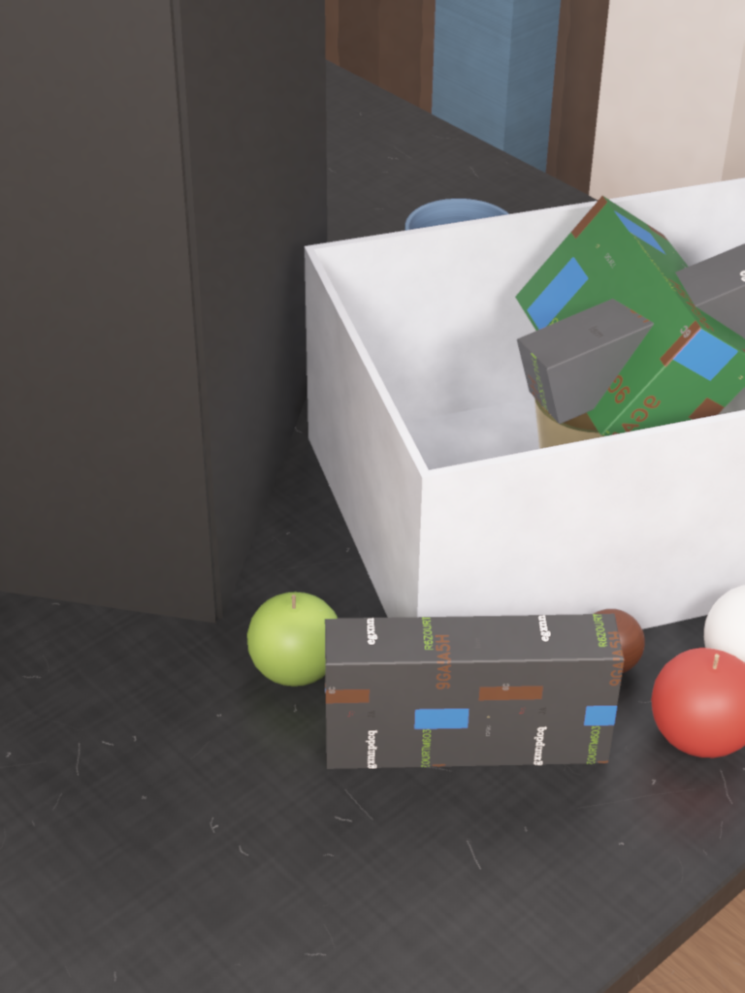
In terms of distance to the camera, between the spot at [327, 45] and the box at pixel [645, 281] the larger belongs to the spot at [327, 45].
The z-distance from the camera to the spot at [408, 241] is one hundred seventeen centimetres.
The actual distance between the box at pixel [645, 281] and the spot at [327, 45] is close to two hundred fifteen centimetres.
The scene depth at the spot at [618, 376] is one hundred eight centimetres.
The spot at [302, 11] sits one hundred ten centimetres from the camera.
